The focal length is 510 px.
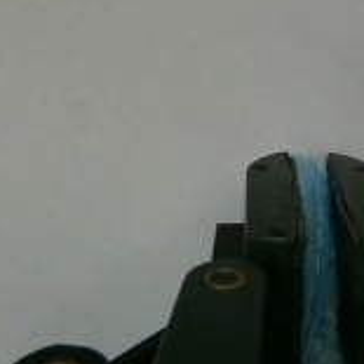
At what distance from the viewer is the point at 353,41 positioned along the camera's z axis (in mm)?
138

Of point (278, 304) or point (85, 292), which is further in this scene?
point (85, 292)

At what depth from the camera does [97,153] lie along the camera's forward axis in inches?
5.53

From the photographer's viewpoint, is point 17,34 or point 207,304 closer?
point 207,304

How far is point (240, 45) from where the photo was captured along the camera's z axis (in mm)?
145

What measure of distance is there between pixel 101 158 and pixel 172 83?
0.028 metres

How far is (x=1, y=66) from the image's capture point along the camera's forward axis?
0.159 metres

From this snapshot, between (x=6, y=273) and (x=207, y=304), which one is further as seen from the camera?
(x=6, y=273)

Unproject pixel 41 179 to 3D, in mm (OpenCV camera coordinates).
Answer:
(-36, -1, 141)

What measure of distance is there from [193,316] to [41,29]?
0.408ft

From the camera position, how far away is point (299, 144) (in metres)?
0.129

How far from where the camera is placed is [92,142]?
0.142 metres

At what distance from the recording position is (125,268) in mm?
126

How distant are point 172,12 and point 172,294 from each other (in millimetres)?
84

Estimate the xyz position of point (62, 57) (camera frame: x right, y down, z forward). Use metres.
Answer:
(-0.034, -0.037, 0.156)

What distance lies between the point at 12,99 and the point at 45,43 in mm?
20

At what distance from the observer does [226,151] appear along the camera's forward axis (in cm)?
13.3

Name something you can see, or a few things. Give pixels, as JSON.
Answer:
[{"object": "cloth", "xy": [313, 233]}]
